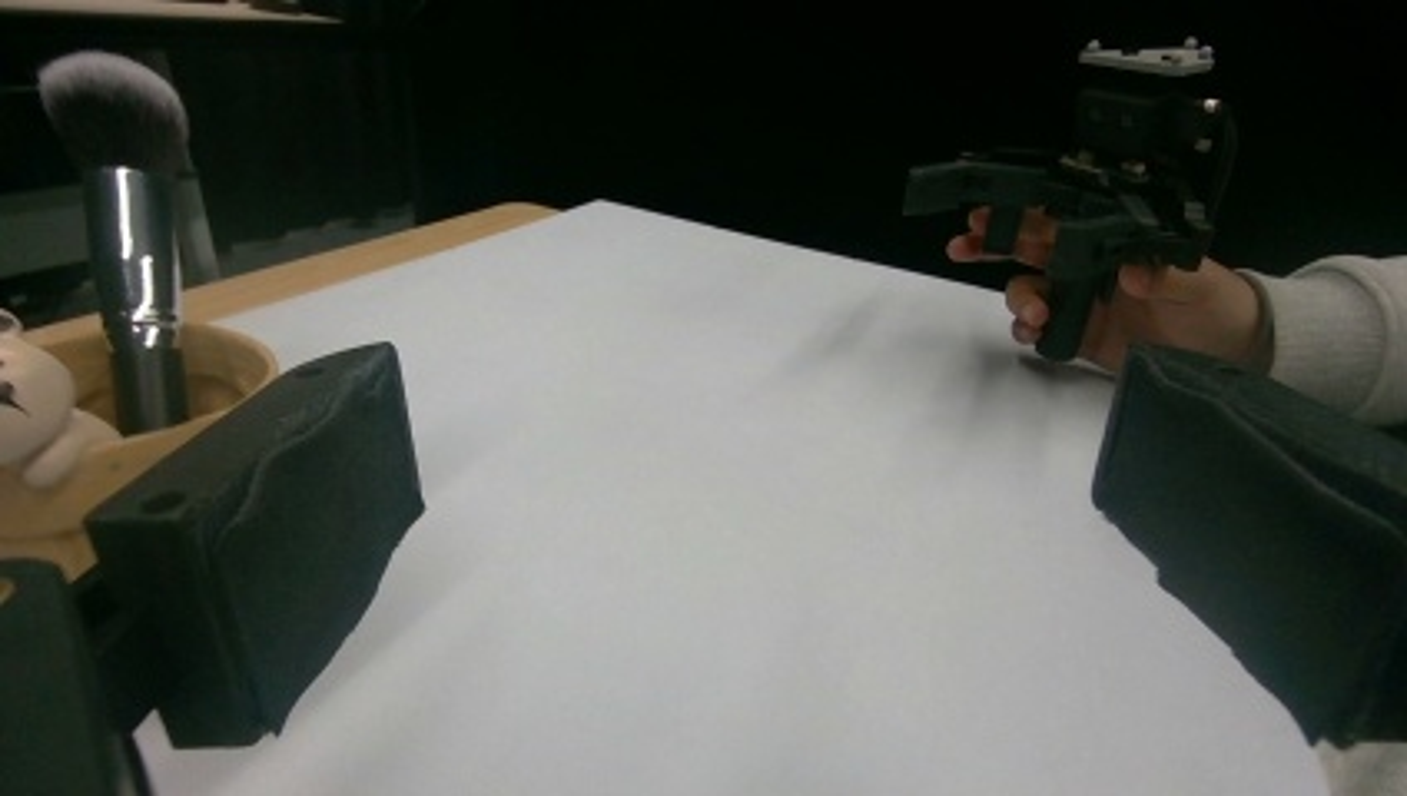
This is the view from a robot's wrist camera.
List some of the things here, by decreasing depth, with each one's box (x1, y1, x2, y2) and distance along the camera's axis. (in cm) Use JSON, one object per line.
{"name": "wooden bowl", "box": [0, 325, 279, 580], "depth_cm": 21.7}
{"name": "makeup brush", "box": [37, 50, 189, 434], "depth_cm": 20.3}
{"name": "white ceramic figurine", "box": [0, 308, 119, 488], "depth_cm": 15.0}

